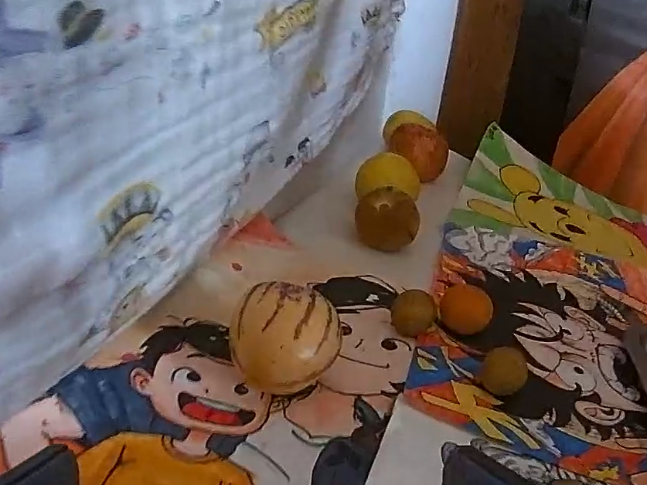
- How far should the jaws open to grab the striped melon-like fruit?
A: 20.2 centimetres
B: 5.0 centimetres
C: 40.6 centimetres
D: 10.0 centimetres
- B
- depth from camera for the small orange near (464, 310)
A: 32.7 centimetres
B: 17.0 centimetres
- A
- For this image, determine the depth of the striped melon-like fruit.
A: 78.9 centimetres
B: 44.2 centimetres
C: 24.7 centimetres
- C
